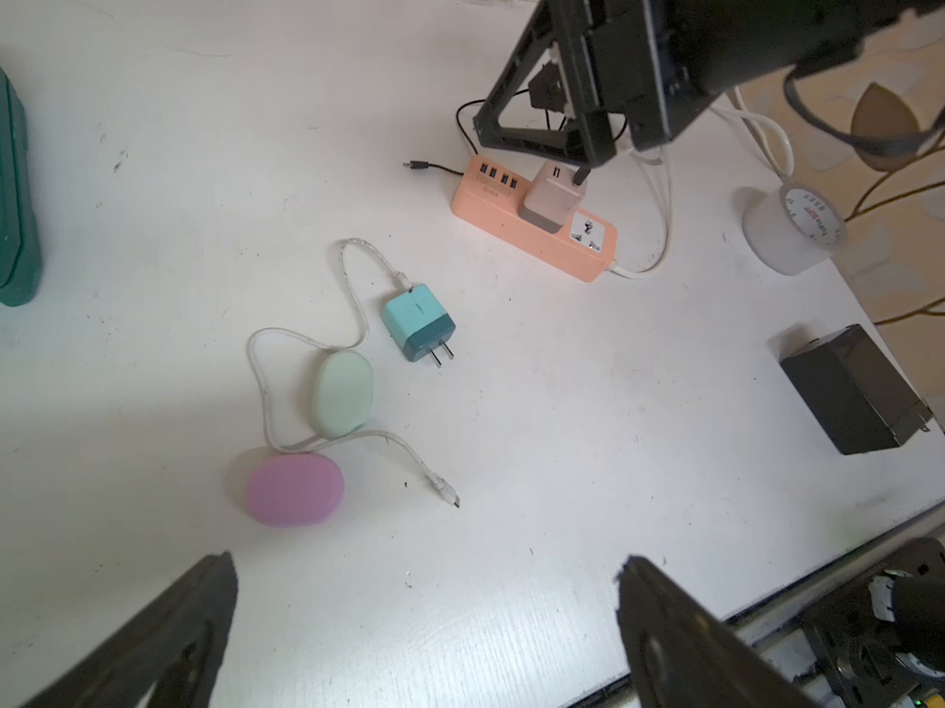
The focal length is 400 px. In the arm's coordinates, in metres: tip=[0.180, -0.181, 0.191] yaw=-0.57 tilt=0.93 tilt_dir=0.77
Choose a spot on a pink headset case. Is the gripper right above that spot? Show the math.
Pink headset case: at (295, 489)
Going straight down, the gripper lands at: (344, 557)
Error right in the image ≈ -0.034 m
Error up in the image ≈ 0.035 m
Image right, in the arm's axes = (cos(yaw), sin(yaw)) = (cos(-0.57), sin(-0.57)) = (0.842, -0.540)
Image up, in the arm's axes = (-sin(yaw), cos(yaw)) = (0.540, 0.842)
Move = error right × image right + error up × image up = -0.034 × (0.842, -0.540) + 0.035 × (0.540, 0.842) = (-0.010, 0.048) m
Target = tip + move = (0.180, -0.181) + (-0.010, 0.048) = (0.170, -0.133) m
Distance to move = √((-0.010)² + 0.048²) = 0.049 m
Lined up (within 0.02 m)? 0.049 ≥ 0.02, so no
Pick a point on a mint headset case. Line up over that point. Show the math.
Mint headset case: at (342, 393)
Going straight down, the gripper lands at: (344, 557)
Error right in the image ≈ -0.011 m
Error up in the image ≈ 0.094 m
Image right, in the arm's axes = (cos(yaw), sin(yaw)) = (cos(-0.57), sin(-0.57)) = (0.842, -0.540)
Image up, in the arm's axes = (-sin(yaw), cos(yaw)) = (0.540, 0.842)
Move = error right × image right + error up × image up = -0.011 × (0.842, -0.540) + 0.094 × (0.540, 0.842) = (0.041, 0.085) m
Target = tip + move = (0.180, -0.181) + (0.041, 0.085) = (0.221, -0.096) m
Distance to move = √(0.041² + 0.085²) = 0.094 m
Lined up already (within 0.02 m)? 0.094 ≥ 0.02, so no
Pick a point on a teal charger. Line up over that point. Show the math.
Teal charger: at (419, 325)
Going straight down, the gripper lands at: (344, 557)
Error right in the image ≈ 0.041 m
Error up in the image ≈ 0.147 m
Image right, in the arm's axes = (cos(yaw), sin(yaw)) = (cos(-0.57), sin(-0.57)) = (0.842, -0.540)
Image up, in the arm's axes = (-sin(yaw), cos(yaw)) = (0.540, 0.842)
Move = error right × image right + error up × image up = 0.041 × (0.842, -0.540) + 0.147 × (0.540, 0.842) = (0.114, 0.102) m
Target = tip + move = (0.180, -0.181) + (0.114, 0.102) = (0.294, -0.079) m
Distance to move = √(0.114² + 0.102²) = 0.153 m
Lined up already (within 0.02 m)? 0.153 ≥ 0.02, so no
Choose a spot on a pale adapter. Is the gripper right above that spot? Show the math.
Pale adapter: at (553, 196)
Going straight down, the gripper lands at: (344, 557)
Error right in the image ≈ 0.141 m
Error up in the image ≈ 0.248 m
Image right, in the arm's axes = (cos(yaw), sin(yaw)) = (cos(-0.57), sin(-0.57)) = (0.842, -0.540)
Image up, in the arm's axes = (-sin(yaw), cos(yaw)) = (0.540, 0.842)
Move = error right × image right + error up × image up = 0.141 × (0.842, -0.540) + 0.248 × (0.540, 0.842) = (0.253, 0.133) m
Target = tip + move = (0.180, -0.181) + (0.253, 0.133) = (0.433, -0.048) m
Distance to move = √(0.253² + 0.133²) = 0.286 m
Lined up (within 0.02 m)? 0.286 ≥ 0.02, so no
